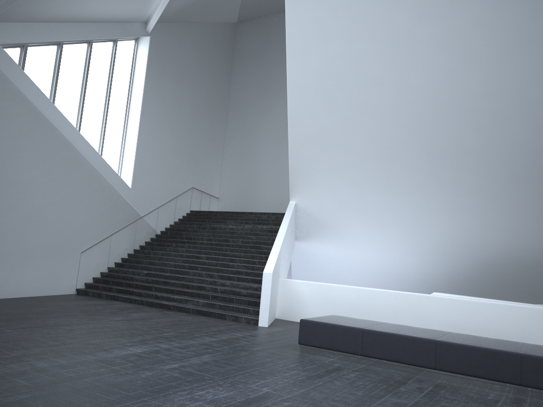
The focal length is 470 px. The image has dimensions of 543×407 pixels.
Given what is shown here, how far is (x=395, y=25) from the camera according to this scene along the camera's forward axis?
33.8 ft

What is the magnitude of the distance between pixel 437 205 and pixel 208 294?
684 centimetres

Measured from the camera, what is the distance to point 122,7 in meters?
14.7

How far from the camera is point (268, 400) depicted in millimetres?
5192

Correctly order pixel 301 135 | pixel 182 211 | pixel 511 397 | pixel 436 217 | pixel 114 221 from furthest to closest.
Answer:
pixel 182 211
pixel 114 221
pixel 301 135
pixel 436 217
pixel 511 397

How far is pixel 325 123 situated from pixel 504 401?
9.00 metres

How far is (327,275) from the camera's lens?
19160 millimetres

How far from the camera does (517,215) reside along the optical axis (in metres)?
11.9

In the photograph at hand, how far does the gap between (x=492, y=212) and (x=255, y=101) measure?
51.2 ft

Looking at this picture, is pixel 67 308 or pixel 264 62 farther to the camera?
pixel 264 62

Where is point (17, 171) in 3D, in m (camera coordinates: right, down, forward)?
(-6.50, -0.81, 12.02)

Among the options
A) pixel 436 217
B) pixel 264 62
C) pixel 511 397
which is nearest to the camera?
pixel 511 397

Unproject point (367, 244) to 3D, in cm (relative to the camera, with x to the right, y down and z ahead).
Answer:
(332, 140, 1621)

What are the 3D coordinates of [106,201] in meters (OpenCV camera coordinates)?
(-5.52, -0.08, 15.76)

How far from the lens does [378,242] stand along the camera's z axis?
15819 millimetres

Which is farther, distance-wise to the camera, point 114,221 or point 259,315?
point 114,221

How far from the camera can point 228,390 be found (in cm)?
542

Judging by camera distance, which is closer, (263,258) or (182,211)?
(263,258)

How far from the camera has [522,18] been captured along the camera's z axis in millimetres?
8814

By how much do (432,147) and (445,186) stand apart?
4.15 feet

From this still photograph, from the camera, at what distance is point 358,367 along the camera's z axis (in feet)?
24.2

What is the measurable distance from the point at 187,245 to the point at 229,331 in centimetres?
776

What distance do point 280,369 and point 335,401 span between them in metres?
1.48
